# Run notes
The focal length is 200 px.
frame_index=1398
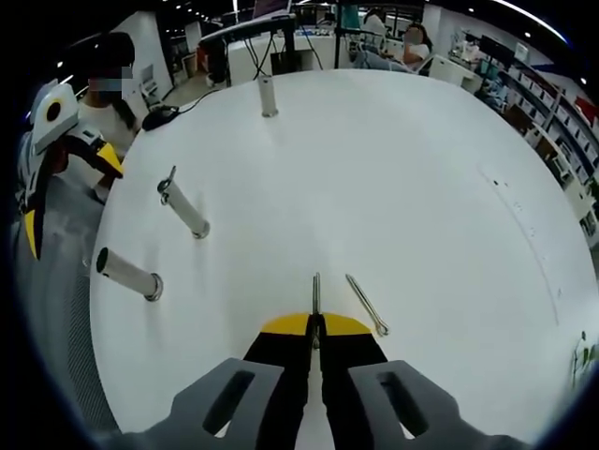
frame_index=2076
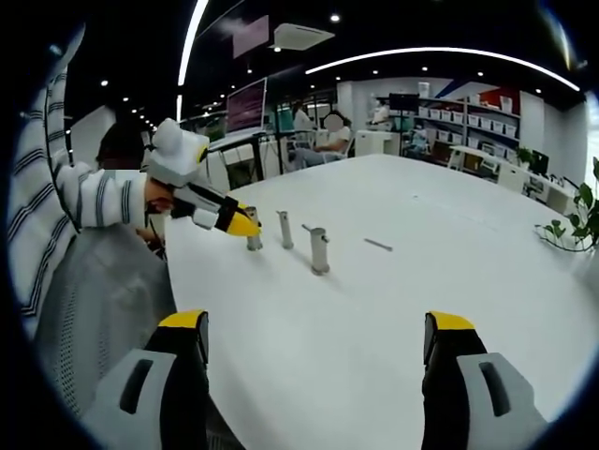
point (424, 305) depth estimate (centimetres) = 19.8
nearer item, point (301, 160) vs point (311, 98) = point (301, 160)
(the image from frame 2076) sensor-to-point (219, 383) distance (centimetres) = 13.2
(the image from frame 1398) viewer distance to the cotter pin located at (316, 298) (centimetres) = 12.9
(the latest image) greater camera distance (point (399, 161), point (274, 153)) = point (274, 153)
